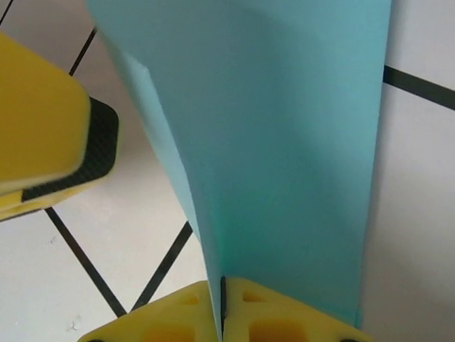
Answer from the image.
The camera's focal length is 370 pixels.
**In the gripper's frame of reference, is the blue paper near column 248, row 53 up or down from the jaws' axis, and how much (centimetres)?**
Move 5.2 centimetres up.

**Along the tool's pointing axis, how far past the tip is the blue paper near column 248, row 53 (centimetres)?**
Something like 4.8 centimetres.

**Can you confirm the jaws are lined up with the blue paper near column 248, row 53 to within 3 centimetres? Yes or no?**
no

